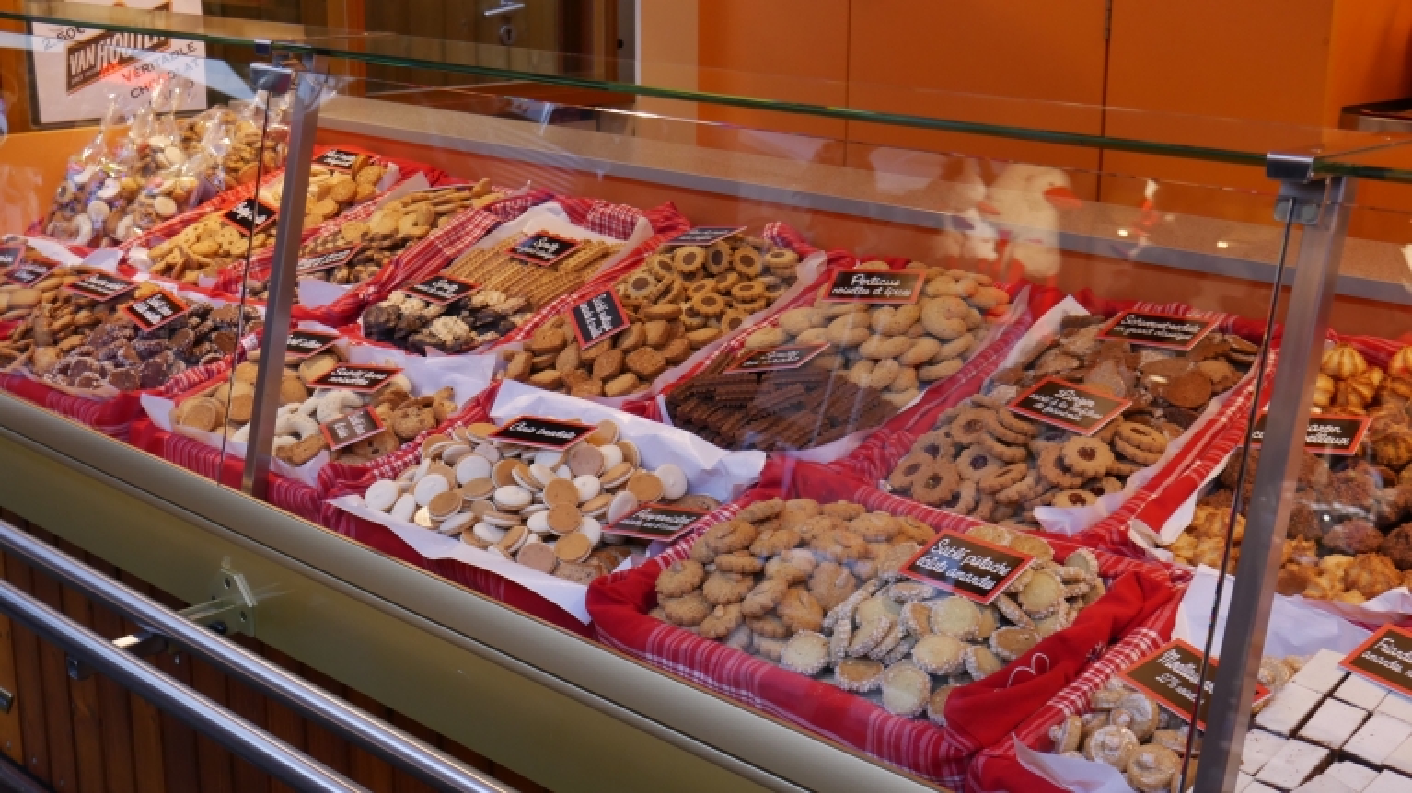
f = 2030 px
[request] Estimate the camera's range to the tray of cookies @ x=551, y=492.
[reply] 6.9 ft
[request] Measure the cardboard price tag @ x=1179, y=679 for me, longest side.
[reply] 0.4 ft
